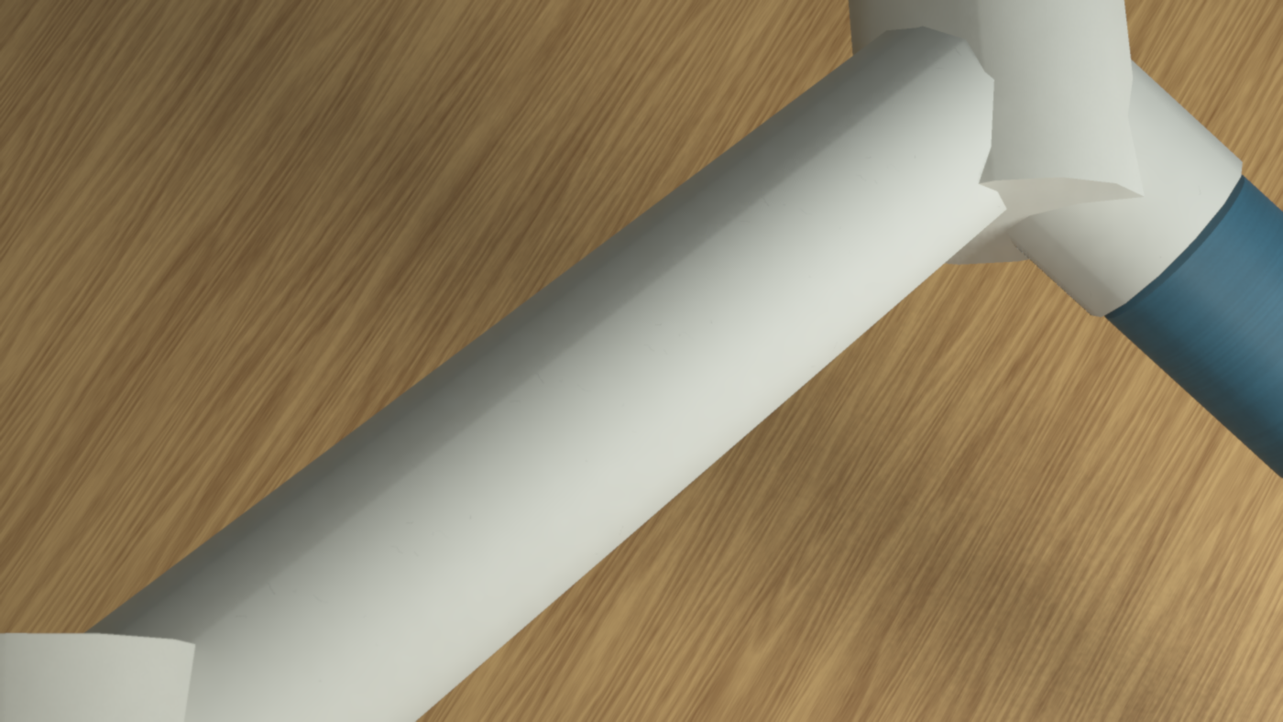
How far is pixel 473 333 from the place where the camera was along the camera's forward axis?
0.917 meters

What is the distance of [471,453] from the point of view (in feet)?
1.632

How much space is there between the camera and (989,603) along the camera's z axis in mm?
888

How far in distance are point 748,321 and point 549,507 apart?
76mm

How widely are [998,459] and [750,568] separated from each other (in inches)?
4.47

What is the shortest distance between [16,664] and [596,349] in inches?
6.29

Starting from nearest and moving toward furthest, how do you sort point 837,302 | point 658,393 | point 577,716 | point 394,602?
point 394,602, point 658,393, point 837,302, point 577,716

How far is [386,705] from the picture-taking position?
477 millimetres

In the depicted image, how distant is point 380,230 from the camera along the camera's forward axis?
92.9 cm

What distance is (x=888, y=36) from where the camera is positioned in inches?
24.31

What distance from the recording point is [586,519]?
51.1cm

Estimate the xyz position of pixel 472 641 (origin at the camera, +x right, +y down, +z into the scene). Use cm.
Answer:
(-3.8, 6.4, 49.3)

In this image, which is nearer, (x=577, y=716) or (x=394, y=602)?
(x=394, y=602)

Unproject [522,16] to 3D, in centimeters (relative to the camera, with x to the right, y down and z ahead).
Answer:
(-5.2, -15.2, 95.3)

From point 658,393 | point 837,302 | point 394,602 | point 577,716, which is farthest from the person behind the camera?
point 577,716

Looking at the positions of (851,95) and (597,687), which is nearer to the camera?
(851,95)

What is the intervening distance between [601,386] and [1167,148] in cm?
20.0

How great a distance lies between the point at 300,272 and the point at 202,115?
0.277 feet

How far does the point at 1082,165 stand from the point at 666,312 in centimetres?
14.0

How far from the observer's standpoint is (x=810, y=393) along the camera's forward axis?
2.985 feet

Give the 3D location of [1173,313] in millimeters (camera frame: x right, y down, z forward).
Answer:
(154, -14, 625)

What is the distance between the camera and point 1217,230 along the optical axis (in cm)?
61.8
